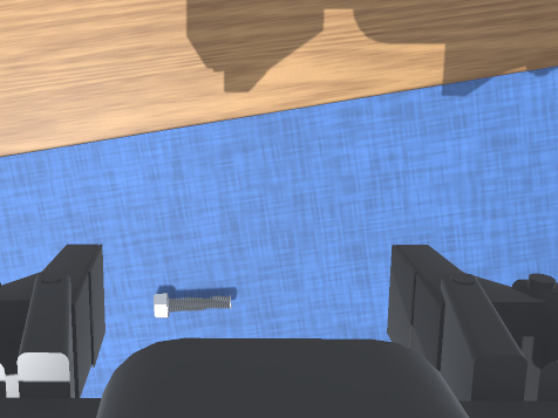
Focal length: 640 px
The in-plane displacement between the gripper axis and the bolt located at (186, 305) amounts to 17 mm left and 53 mm down.
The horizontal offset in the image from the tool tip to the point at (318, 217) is 36 mm right.
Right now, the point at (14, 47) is 148 mm from the gripper tips.
